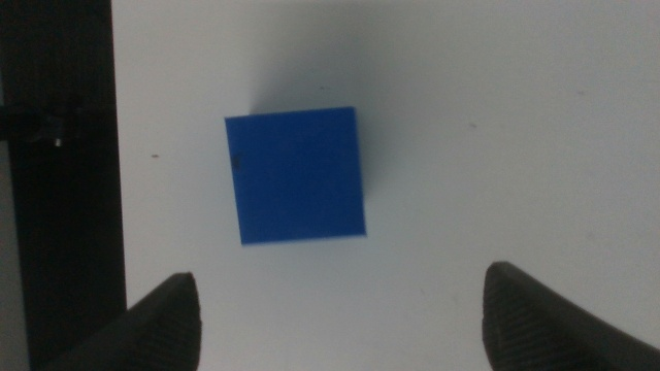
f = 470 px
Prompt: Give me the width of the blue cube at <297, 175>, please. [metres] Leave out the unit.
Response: 0.049

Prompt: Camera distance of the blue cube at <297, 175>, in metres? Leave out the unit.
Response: 0.178

